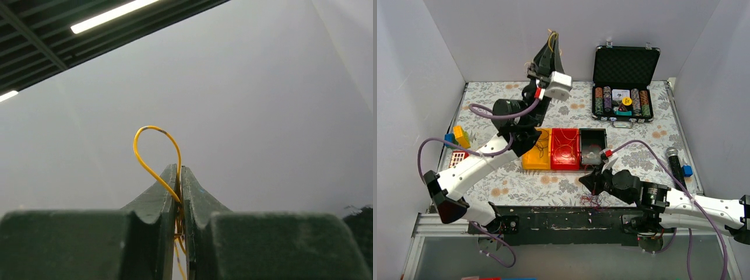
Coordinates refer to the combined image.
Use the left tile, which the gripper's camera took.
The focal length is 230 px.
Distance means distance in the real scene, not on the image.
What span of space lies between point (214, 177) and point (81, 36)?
213.3 centimetres

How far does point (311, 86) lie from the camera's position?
27.65 inches

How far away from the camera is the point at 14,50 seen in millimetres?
1878

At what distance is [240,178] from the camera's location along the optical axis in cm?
66.3

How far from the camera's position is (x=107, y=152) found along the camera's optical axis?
64.3cm

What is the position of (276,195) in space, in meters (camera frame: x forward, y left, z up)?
(0.667, -0.276, -0.157)

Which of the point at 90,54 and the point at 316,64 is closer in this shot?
the point at 316,64

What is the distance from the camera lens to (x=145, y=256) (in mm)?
39

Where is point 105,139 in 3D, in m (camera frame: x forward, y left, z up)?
(0.645, 0.215, 0.007)

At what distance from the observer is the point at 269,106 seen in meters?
0.687

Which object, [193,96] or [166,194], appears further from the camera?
[193,96]

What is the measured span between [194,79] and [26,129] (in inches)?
19.57

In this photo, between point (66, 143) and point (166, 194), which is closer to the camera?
point (166, 194)

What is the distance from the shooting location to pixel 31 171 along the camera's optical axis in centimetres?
62.6

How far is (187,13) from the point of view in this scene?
2393mm

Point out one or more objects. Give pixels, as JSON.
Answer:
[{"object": "yellow wire", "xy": [180, 156]}]

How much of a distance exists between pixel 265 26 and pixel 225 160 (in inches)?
17.29

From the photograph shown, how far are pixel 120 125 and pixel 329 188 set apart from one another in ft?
2.123
